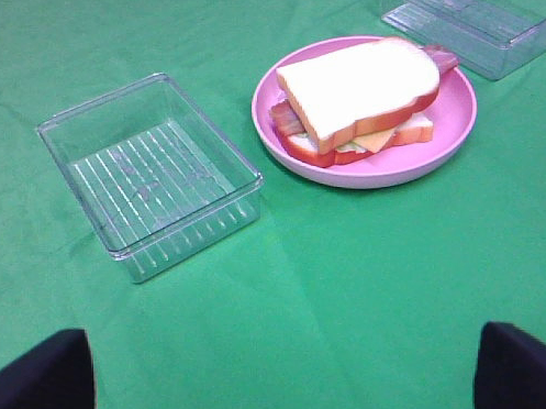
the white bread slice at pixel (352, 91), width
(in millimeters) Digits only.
140
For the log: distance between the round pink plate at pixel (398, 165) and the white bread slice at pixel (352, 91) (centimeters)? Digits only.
7.9
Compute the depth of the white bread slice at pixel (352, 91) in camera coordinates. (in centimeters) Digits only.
49.6
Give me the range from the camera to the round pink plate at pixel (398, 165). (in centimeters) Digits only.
49.7
